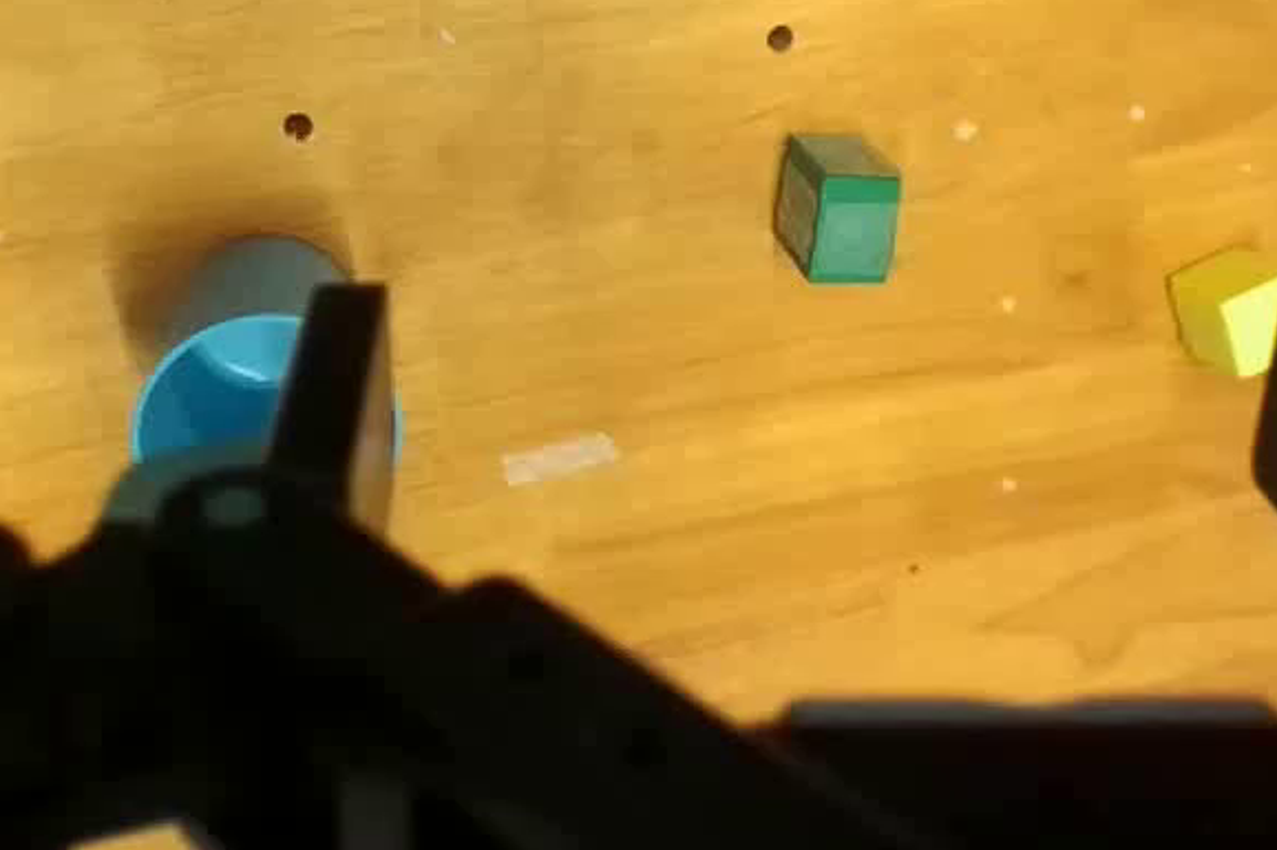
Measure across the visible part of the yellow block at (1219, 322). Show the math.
Actual span ~ 4.4 cm
Edge pixels: (1206, 362), (1243, 251)
Span in pixels = sqrt((1243 - 1206)**2 + (362 - 251)**2) = 117 px
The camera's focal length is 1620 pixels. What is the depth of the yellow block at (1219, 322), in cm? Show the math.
Depth = focal length * actual span / span in pixels = 1620 * 4.4 / 117 = 60.9 cm
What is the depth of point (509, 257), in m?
0.57
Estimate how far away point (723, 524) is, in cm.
62.9
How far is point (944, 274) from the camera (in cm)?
60.2
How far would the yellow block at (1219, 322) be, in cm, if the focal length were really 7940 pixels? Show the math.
Depth = focal length * actual span / span in pixels = 7940 * 4.4 / 117 = 298.6 cm
